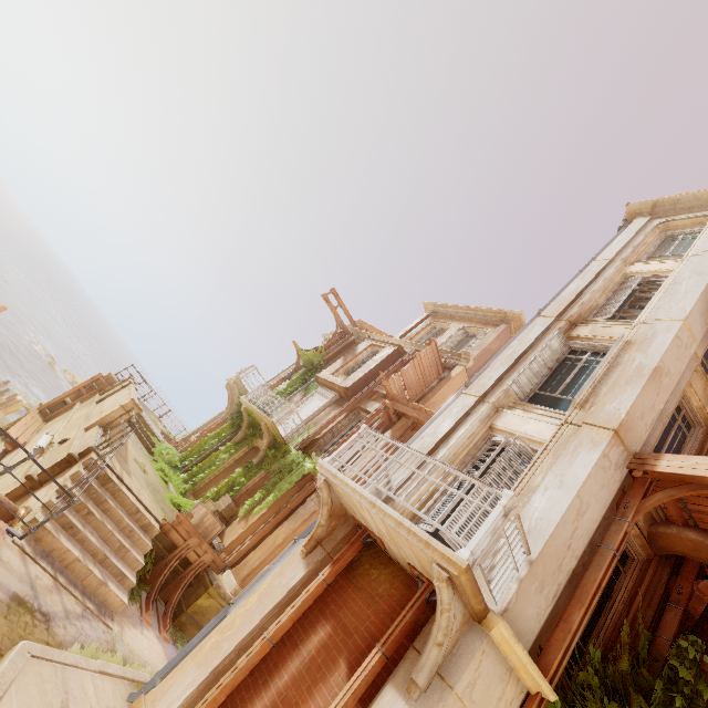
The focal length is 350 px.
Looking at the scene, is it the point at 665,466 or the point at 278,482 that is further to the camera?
the point at 278,482

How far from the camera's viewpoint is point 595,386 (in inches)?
290

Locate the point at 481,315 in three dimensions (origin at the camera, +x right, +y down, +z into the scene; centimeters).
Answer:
(694, -207, 1922)

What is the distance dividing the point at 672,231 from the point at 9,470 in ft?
64.5

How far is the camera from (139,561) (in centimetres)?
838

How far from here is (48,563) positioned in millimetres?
6500

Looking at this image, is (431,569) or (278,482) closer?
(431,569)

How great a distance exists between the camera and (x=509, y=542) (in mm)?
4742

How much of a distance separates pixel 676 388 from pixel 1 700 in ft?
38.4

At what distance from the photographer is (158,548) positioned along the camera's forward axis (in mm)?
9680

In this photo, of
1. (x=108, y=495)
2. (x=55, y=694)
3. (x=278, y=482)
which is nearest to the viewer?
(x=55, y=694)

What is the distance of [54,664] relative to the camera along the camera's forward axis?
16.0 feet

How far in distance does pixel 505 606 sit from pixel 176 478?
1470 cm

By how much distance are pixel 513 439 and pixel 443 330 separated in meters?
14.0

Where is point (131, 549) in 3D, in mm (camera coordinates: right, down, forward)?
(-5264, 4611, 8359)

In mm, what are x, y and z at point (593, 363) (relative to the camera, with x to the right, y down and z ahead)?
(5862, 230, 8664)

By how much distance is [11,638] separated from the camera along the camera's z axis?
4777mm

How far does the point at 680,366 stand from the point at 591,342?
74.7 inches

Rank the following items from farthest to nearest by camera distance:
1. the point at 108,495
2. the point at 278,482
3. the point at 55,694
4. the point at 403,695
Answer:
the point at 278,482, the point at 108,495, the point at 55,694, the point at 403,695

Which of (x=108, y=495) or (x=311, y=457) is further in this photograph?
(x=311, y=457)

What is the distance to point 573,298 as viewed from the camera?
10.6 metres

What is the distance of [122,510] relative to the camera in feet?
28.9

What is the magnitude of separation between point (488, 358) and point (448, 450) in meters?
10.8
